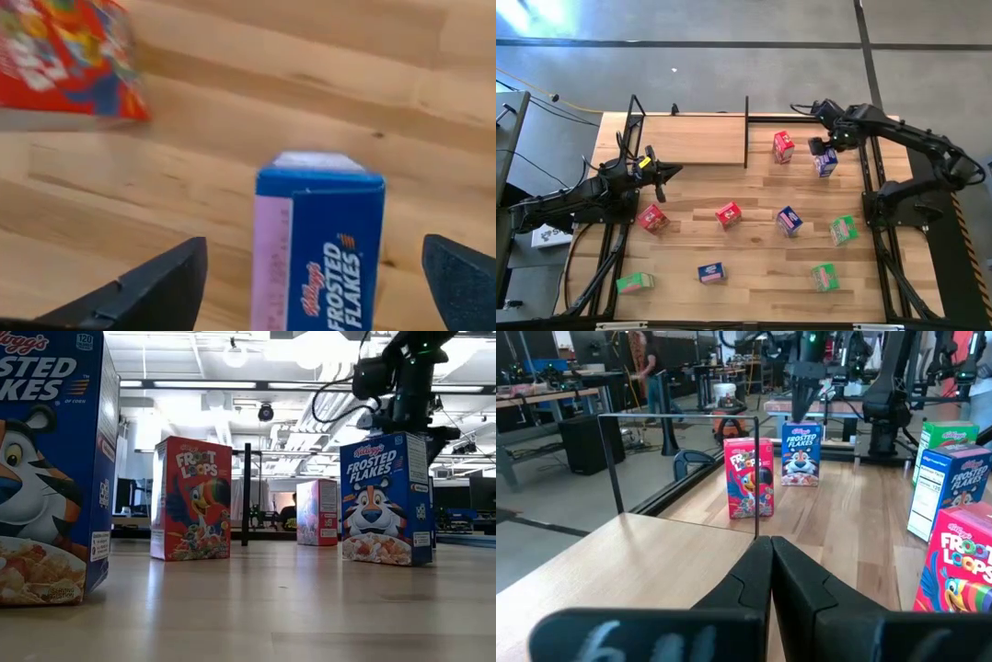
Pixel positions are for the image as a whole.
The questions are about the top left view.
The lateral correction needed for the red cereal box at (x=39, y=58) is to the left.
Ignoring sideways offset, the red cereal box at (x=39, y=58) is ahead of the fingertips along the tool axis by 0.05 m.
